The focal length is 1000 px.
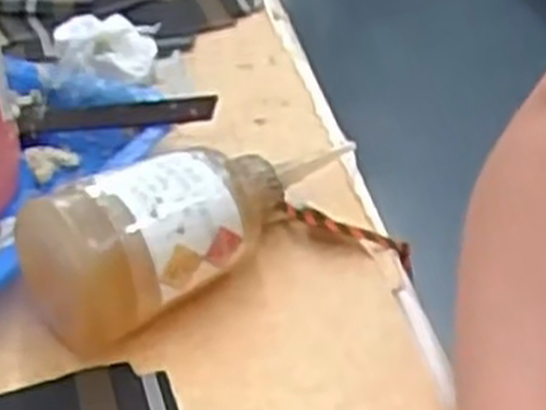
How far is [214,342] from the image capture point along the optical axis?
0.412 metres

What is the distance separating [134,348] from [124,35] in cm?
25.3

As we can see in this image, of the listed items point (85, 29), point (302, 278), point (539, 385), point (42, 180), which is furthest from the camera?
point (85, 29)

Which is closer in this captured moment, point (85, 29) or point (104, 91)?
point (104, 91)

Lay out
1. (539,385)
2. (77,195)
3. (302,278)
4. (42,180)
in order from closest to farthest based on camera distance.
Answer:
(539,385) → (77,195) → (302,278) → (42,180)

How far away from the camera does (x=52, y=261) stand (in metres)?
0.397

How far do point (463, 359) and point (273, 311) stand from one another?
0.423ft

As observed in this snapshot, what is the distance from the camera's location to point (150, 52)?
2.001 ft

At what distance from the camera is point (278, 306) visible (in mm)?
430

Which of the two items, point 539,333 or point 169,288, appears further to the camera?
point 169,288

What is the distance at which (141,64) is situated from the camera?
59.9 centimetres

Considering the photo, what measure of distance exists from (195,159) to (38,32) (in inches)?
11.72

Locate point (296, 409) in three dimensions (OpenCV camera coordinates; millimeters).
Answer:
(9, 77, 376)

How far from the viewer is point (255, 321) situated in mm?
422

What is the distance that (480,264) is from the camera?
33.3 cm

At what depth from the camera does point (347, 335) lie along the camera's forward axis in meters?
0.407

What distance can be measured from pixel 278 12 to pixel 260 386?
0.357 metres

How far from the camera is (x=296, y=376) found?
39.2 cm

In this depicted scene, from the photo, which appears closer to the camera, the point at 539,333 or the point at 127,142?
the point at 539,333

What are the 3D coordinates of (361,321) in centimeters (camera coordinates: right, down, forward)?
(3.6, 4.8, 41.3)

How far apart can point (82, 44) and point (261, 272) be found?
0.242m

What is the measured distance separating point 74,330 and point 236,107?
0.199 metres

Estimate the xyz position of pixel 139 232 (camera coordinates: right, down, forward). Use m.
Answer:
(-0.053, 0.011, 0.390)
